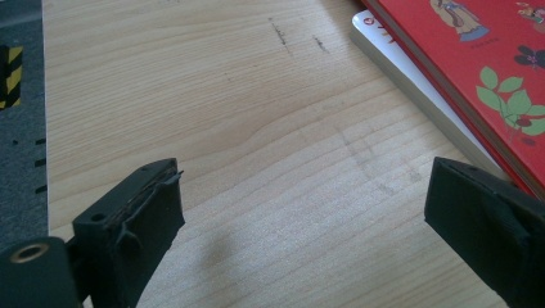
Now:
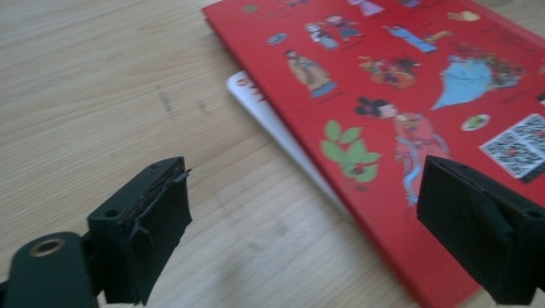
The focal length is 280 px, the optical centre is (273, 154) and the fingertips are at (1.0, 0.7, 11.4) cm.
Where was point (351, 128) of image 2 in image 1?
[511, 78]
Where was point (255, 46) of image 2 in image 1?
out of view
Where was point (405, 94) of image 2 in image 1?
out of view
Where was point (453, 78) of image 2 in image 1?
out of view
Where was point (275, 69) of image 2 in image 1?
[415, 9]
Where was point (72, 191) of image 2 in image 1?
[190, 109]
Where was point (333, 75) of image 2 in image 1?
[484, 19]
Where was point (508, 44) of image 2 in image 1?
out of view
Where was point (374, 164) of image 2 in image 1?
[543, 118]
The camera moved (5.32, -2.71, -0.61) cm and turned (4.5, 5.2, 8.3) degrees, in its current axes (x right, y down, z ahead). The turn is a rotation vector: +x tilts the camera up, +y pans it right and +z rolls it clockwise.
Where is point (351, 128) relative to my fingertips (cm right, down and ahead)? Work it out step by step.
Match in image 1: (511, 78)
Lens distortion: small
With the camera's turn undone = (511, 78) rotated by (-4.5, -5.2, -8.3) degrees = (456, 77)
Shift in x = 456 - 351 = 105 px
Pixels from centre = 456 - 273 = 183 px
Depth = (focal length × move right - pixels from centre × move ahead) / shift = (280 × 5.32 - 183 × (-0.61)) / 105 = (1489.6 - (-111.63)) / 105 = 1601.23 / 105 = 15.2 cm
Right of the camera = (x - centre x) × depth / focal length = (351 - 273) × 15.2 / 280 = 4.2 cm
Down from the camera = (y - centre y) × depth / focal length = (128 - 154) × 15.2 / 280 = -1.4 cm
From the fingertips = (right, down, depth) - fingertips = (4.2, -1.4, 15.2) - (1.0, 0.7, 11.4) = (3.2, -2.1, 3.8) cm
Between the fingers? no
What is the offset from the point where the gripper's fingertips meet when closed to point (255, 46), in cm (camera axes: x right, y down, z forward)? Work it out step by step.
Match in image 1: out of view, so can't triangulate
Depth by eye ≈ 19.3 cm
Right of the camera = (x - centre x) × depth / focal length = (255 - 273) × 19.3 / 280 = -1.2 cm
Down from the camera = (y - centre y) × depth / focal length = (46 - 154) × 19.3 / 280 = -7.4 cm
From the fingertips = (right, down, depth) - fingertips = (-1.2, -7.4, 19.3) - (1.0, 0.7, 11.4) = (-2.2, -8.1, 7.9) cm
Between the fingers? no
